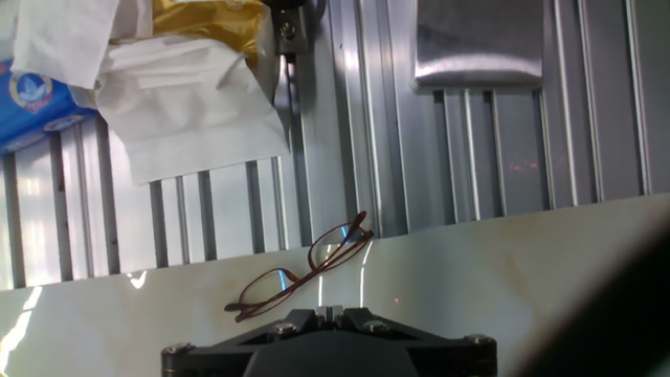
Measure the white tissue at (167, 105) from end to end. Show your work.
Real size ≈ 12.4 cm
Opposite edges: (104, 118), (259, 87)
Size in pixels = sqrt((259 - 104)^2 + (118 - 87)^2) = 158 px
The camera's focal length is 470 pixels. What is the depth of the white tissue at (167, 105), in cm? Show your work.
Distance = focal length * real size / size in pixels = 470 * 12.4 / 158 = 36.9 cm
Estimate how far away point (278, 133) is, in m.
0.385
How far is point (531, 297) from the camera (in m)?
0.386
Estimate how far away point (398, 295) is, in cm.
38.6
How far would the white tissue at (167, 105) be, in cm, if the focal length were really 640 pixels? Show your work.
Distance = focal length * real size / size in pixels = 640 * 12.4 / 158 = 50.2 cm
